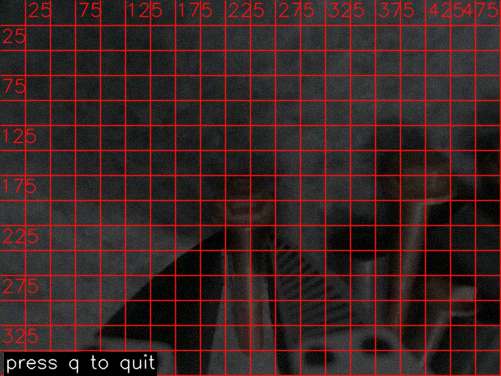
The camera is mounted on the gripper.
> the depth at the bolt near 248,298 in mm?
122 millimetres
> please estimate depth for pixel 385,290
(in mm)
120 millimetres
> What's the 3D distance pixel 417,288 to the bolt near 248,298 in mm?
59 millimetres
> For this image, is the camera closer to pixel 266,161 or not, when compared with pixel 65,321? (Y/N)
Y
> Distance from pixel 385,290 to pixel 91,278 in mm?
102 millimetres
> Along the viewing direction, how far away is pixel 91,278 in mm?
125 millimetres
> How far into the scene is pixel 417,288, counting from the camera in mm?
124 millimetres
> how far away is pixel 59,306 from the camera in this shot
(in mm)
130 millimetres
